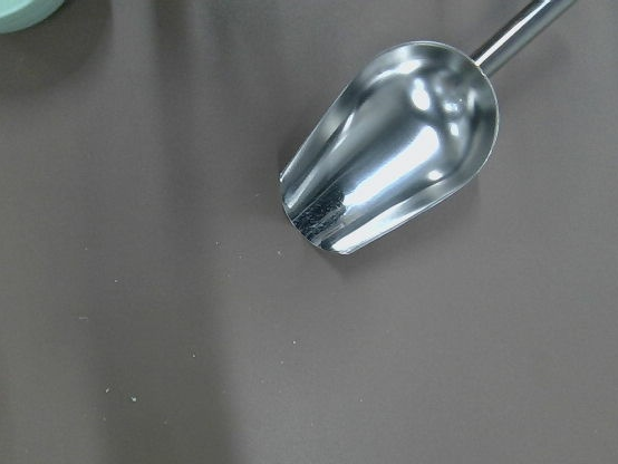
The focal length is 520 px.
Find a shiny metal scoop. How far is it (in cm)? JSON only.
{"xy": [397, 146], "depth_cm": 33.4}
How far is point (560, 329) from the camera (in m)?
0.354
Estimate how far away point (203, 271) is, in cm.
35.6
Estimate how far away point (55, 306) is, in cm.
35.7
